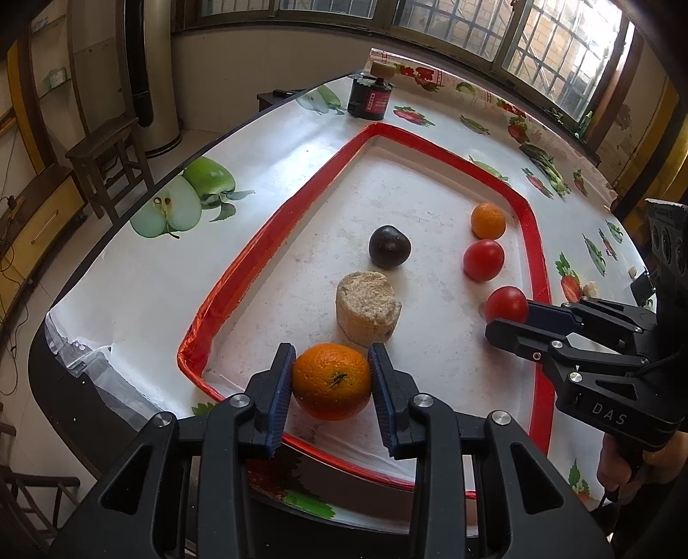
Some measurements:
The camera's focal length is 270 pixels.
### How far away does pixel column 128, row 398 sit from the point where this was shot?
90 millimetres.

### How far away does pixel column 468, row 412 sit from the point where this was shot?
130 millimetres.

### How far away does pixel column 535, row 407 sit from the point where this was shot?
120 millimetres.

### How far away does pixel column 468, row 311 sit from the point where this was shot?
170 millimetres.

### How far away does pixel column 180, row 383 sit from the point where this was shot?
115 millimetres.

